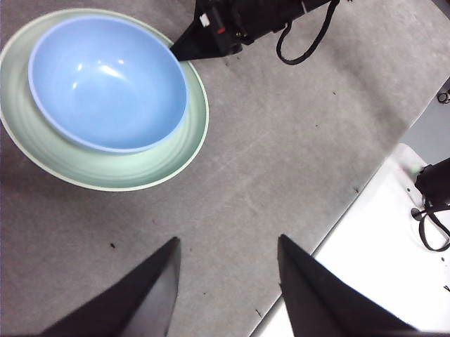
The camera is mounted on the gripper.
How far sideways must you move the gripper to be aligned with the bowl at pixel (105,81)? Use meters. left 0.133 meters
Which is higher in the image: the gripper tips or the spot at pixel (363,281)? the gripper tips
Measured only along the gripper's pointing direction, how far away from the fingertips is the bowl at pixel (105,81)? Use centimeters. 24.5 centimeters
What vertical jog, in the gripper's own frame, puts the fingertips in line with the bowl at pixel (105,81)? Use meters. up 0.039 meters
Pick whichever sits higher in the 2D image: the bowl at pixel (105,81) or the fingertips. the bowl at pixel (105,81)
